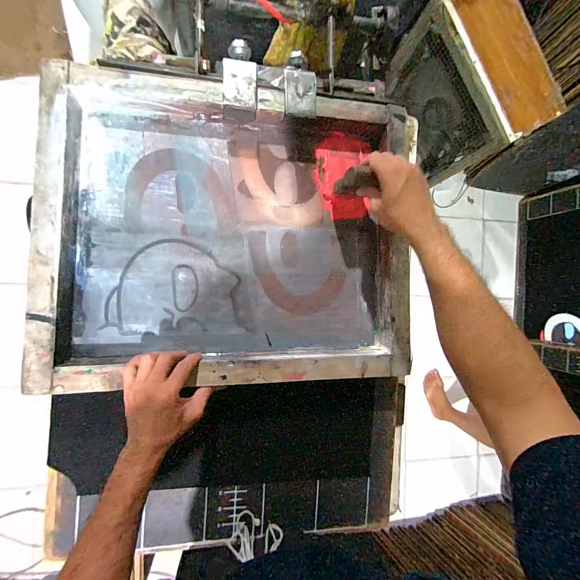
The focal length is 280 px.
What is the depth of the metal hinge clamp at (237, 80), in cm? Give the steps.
Edge pixels: (240, 39), (240, 122)
Actual span ≈ 13.4 cm
Span in pixels = 122 - 39 = 83 px
Distance = focal length · actual span / span in pixels = 280 · 13.4 / 83 = 45.2 cm
